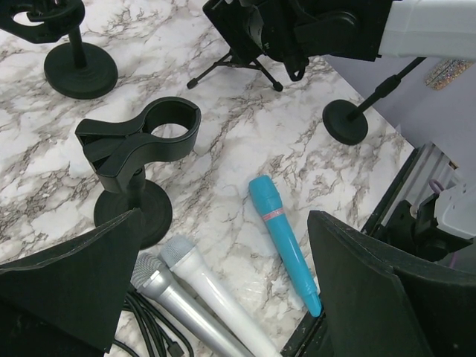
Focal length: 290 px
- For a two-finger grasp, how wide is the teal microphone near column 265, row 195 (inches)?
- 1.3 inches.
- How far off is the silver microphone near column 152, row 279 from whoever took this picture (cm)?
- 36.6 centimeters.
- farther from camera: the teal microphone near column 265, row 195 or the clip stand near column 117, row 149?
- The teal microphone.
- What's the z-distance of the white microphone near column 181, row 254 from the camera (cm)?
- 39.0 centimeters.
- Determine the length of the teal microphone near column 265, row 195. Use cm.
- 23.1 centimeters.
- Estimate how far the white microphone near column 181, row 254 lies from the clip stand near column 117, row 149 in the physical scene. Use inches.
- 8.3 inches.
